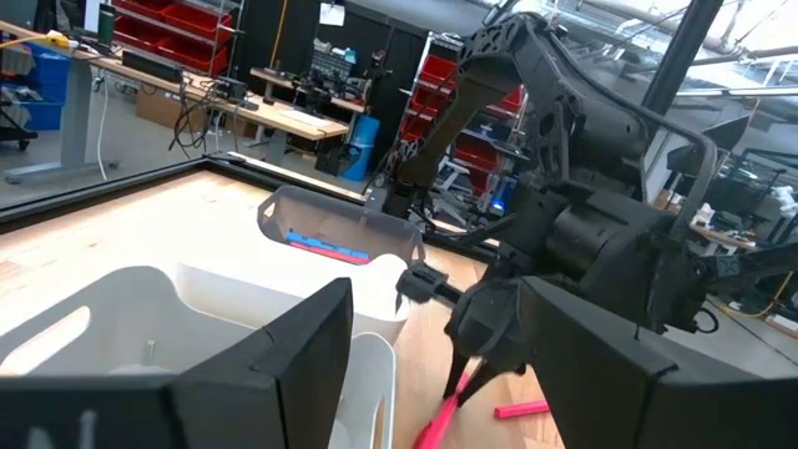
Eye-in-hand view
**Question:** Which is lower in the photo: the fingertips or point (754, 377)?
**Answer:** In the photo, point (754, 377) appears lower than the fingertips.

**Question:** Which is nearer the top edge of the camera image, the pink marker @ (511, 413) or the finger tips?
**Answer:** The finger tips are closer to the top edge than the pink marker @ (511, 413).

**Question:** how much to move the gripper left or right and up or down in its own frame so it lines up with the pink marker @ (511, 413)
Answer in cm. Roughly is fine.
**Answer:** The gripper should go 9 cm to the right and 24 cm down.

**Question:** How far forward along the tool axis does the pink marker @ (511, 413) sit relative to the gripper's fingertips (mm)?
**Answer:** 202 mm or so.

